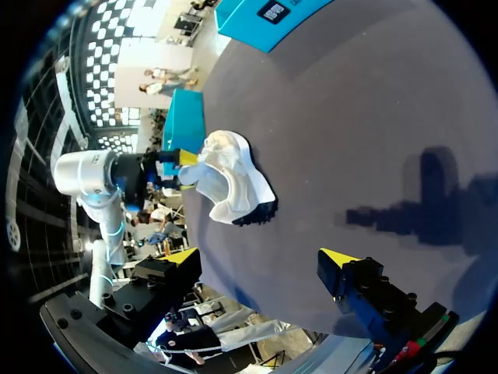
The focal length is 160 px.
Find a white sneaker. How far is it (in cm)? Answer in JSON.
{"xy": [227, 177], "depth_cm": 31.1}
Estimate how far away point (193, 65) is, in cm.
387.6
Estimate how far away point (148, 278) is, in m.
0.06
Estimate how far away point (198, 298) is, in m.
3.87
